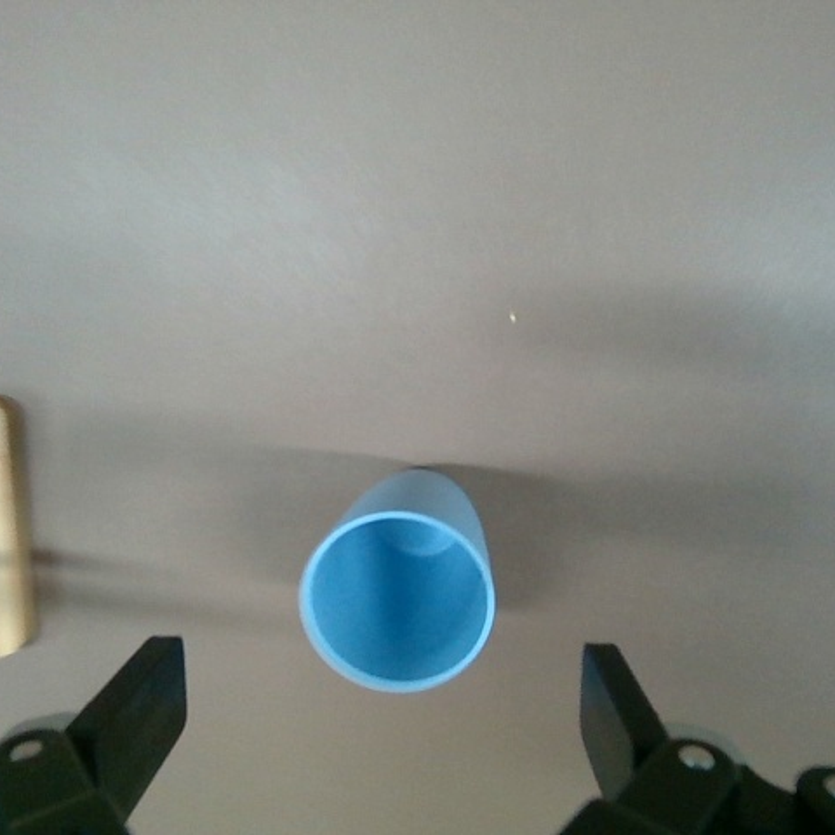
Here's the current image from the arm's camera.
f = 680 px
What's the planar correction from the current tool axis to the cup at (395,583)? The gripper should go 0.006 m to the left and 0.038 m down.
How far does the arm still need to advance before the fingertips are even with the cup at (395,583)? The cup at (395,583) is 0.187 m ahead.
